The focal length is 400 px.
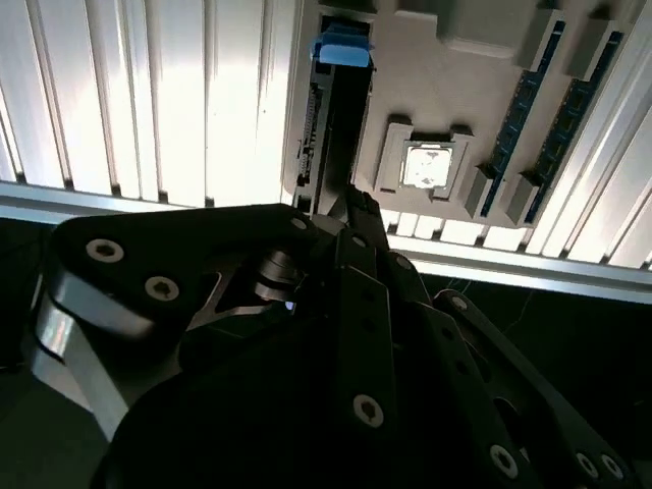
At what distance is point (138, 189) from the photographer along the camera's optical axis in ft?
1.114

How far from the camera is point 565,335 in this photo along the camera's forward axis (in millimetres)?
1538

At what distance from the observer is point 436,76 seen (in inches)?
11.12

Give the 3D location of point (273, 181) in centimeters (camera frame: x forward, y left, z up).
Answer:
(33.5, 4.3, 5.0)

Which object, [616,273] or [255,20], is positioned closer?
[255,20]

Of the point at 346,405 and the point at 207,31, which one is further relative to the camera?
the point at 207,31

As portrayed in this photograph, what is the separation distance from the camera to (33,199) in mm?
346

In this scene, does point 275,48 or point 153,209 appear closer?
point 275,48

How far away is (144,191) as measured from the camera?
1.116 ft

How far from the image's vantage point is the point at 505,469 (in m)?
0.065

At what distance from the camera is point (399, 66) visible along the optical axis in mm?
279

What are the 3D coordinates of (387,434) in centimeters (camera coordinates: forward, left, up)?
(6.3, -1.0, -3.0)

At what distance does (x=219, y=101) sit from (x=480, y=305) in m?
1.396

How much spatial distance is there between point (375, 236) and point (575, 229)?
11.69 inches

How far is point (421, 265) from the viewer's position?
0.373 metres

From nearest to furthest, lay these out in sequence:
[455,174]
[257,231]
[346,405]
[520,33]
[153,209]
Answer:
1. [346,405]
2. [257,231]
3. [520,33]
4. [455,174]
5. [153,209]

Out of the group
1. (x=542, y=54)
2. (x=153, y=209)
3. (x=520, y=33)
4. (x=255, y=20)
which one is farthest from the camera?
(x=153, y=209)

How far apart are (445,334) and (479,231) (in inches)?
11.18

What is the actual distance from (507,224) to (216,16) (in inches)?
10.87

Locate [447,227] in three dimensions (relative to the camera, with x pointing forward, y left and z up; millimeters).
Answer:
(353, -108, 13)

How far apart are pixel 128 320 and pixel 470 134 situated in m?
0.280

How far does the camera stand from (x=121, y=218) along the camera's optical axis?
3.26 inches

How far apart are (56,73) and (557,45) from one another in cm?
34.3
